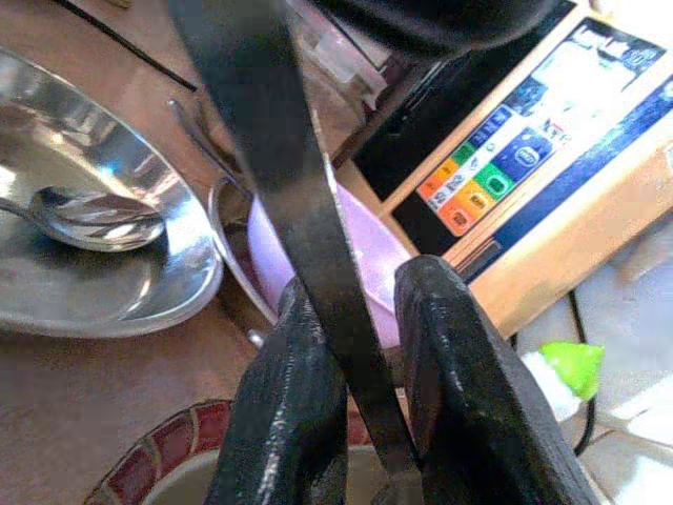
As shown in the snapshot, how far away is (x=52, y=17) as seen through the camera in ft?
1.09

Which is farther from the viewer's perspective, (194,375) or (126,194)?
(126,194)

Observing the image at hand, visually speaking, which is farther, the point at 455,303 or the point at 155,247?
the point at 155,247

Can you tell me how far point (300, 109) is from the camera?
47mm

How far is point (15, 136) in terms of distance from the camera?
0.19 meters

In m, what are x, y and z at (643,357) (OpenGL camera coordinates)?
(0.263, -0.093, -0.360)

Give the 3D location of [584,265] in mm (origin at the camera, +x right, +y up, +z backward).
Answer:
(203, -14, -344)

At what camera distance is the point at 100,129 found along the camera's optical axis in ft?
0.71

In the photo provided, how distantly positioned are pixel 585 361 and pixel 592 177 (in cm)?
13.3

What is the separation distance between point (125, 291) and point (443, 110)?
0.31 m

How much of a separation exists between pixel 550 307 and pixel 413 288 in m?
0.39

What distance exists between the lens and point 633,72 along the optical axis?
286 mm

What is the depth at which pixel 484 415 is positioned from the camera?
2.18 inches

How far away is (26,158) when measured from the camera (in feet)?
0.63

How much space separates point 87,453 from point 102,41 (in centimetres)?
37.1

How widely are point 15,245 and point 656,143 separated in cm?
34.5

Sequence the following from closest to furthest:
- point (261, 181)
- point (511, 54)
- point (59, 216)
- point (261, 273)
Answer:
point (261, 181)
point (59, 216)
point (261, 273)
point (511, 54)

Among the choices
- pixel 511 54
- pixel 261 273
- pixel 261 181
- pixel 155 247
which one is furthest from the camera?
pixel 511 54

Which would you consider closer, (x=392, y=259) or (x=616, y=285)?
(x=392, y=259)

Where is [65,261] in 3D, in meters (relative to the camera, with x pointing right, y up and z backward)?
(-0.109, -0.005, -0.169)

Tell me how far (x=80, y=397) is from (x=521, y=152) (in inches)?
12.31

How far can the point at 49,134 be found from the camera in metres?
0.20

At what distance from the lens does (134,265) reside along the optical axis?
189 mm
